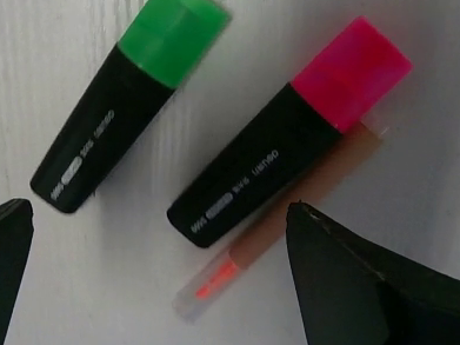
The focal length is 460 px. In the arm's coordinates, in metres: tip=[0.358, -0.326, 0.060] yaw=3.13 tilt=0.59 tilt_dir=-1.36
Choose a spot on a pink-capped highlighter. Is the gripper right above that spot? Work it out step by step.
Pink-capped highlighter: at (353, 73)
Going straight down, the gripper lands at: (177, 168)
Gap right in the image ~ 0.062 m
Gap up in the image ~ 0.043 m
Image right, in the arm's axes = (cos(yaw), sin(yaw)) = (cos(3.13), sin(3.13)) = (-1.000, 0.012)
Image up, in the arm's axes = (-sin(yaw), cos(yaw)) = (-0.012, -1.000)
Move = gap right * image right + gap up * image up = 0.062 * (-1.000, 0.012) + 0.043 * (-0.012, -1.000) = (-0.063, -0.042) m
Target = tip + move = (0.358, -0.326) + (-0.063, -0.042) = (0.295, -0.368) m
Distance to move = sqrt((-0.063)**2 + (-0.042)**2) = 0.076 m
Lined up (within 0.02 m)? 0.076 >= 0.02, so no
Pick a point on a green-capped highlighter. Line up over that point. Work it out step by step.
Green-capped highlighter: at (178, 24)
Going straight down, the gripper lands at: (177, 168)
Gap right in the image ~ 0.002 m
Gap up in the image ~ 0.058 m
Image right, in the arm's axes = (cos(yaw), sin(yaw)) = (cos(3.13), sin(3.13)) = (-1.000, 0.012)
Image up, in the arm's axes = (-sin(yaw), cos(yaw)) = (-0.012, -1.000)
Move = gap right * image right + gap up * image up = 0.002 * (-1.000, 0.012) + 0.058 * (-0.012, -1.000) = (-0.003, -0.058) m
Target = tip + move = (0.358, -0.326) + (-0.003, -0.058) = (0.355, -0.384) m
Distance to move = sqrt((-0.003)**2 + (-0.058)**2) = 0.058 m
Lined up before moving (within 0.02 m)? 0.058 >= 0.02, so no
